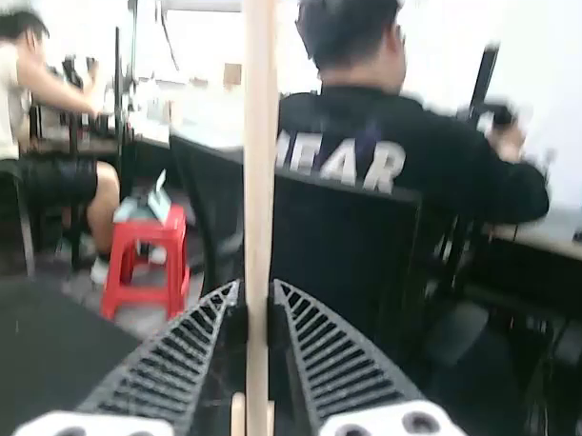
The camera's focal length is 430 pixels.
For the surface at column 72, row 26 versus the surface at column 576, row 49, closer to the camera is the surface at column 576, row 49.
The distance from the camera to the surface at column 137, row 208 comes out to 168 cm.
Measured point to point, the surface at column 359, row 92 and the surface at column 562, row 130 are 125 cm apart.
Comparing the surface at column 359, row 92 with the surface at column 59, row 232, the nearer to the camera is the surface at column 359, row 92.
In camera coordinates, the surface at column 195, row 102 has a depth of 221 cm.
The segment joining the surface at column 576, row 49 and the surface at column 195, row 102 has a length of 164 cm.
The distance between the lens and the surface at column 562, row 130 is 158 cm.
Straight-line distance, the surface at column 59, row 232 to the surface at column 137, row 208: 57 cm.
